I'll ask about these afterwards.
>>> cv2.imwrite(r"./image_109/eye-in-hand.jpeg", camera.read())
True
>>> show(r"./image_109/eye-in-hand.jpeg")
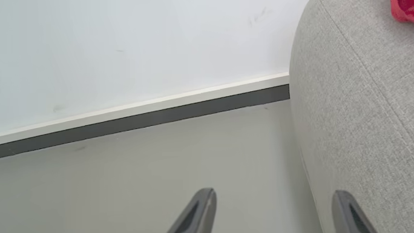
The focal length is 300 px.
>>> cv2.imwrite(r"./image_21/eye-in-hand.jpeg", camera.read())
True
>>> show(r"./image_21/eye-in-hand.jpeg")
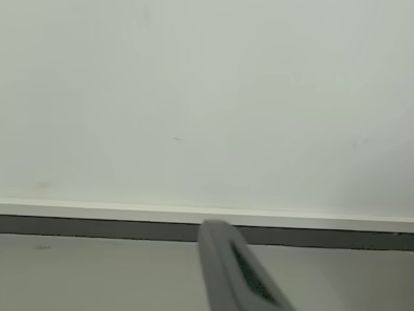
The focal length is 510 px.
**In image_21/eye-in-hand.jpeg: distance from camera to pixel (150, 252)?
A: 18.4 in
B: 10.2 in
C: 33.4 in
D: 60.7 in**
C

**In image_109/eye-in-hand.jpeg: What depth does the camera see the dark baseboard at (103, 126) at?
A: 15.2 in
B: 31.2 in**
B

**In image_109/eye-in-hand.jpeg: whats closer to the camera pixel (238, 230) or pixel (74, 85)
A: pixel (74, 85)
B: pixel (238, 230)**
B

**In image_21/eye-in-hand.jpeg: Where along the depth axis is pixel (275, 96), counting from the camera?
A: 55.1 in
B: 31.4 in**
B

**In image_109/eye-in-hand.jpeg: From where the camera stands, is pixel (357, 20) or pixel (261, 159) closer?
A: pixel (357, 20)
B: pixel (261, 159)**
A

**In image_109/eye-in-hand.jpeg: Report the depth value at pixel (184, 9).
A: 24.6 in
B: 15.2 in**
A

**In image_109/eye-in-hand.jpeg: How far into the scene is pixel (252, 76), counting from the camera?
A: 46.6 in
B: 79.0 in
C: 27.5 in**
C

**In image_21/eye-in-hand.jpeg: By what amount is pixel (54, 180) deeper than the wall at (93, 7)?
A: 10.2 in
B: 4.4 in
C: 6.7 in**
B

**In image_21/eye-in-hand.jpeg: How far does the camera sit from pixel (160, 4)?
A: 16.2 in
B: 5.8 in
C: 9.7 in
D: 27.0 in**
D

